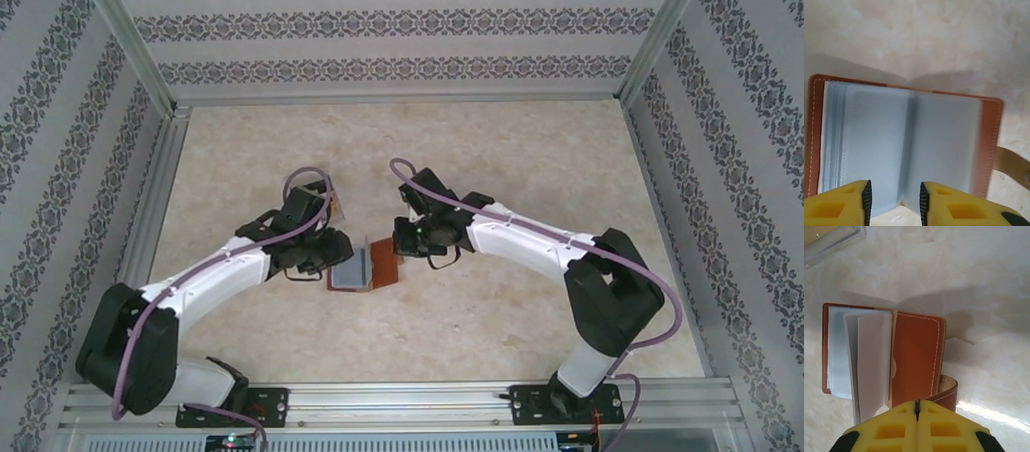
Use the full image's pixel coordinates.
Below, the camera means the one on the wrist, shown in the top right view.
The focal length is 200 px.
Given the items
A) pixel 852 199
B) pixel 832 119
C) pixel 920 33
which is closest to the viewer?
pixel 852 199

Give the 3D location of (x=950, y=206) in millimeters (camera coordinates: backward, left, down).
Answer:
(-72, -12, 33)

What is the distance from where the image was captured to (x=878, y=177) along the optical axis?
5.52 inches

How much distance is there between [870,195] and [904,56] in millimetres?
113

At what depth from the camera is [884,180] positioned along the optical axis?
0.145 metres

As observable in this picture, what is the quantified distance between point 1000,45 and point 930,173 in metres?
0.161

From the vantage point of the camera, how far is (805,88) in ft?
0.414

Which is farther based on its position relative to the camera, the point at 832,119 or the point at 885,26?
the point at 885,26

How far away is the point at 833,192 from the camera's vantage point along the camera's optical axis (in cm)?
7.4

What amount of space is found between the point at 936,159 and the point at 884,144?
38 millimetres

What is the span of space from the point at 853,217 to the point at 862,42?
12.0cm

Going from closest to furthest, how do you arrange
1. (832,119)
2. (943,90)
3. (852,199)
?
(852,199) → (832,119) → (943,90)

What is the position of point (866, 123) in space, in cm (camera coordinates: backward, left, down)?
(-12.7, 3.3, 0.7)

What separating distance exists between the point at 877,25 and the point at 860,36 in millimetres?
16

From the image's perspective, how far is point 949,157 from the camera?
13.7 cm

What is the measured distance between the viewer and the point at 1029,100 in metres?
0.271

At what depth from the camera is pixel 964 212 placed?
0.075 m

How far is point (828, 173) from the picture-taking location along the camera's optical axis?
11.8 cm

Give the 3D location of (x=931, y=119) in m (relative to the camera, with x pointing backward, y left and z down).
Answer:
(-0.145, -0.010, 0.005)

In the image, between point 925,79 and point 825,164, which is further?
point 925,79

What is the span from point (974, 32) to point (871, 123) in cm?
14.1

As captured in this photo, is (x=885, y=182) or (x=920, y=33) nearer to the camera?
(x=885, y=182)

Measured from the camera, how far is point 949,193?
79mm
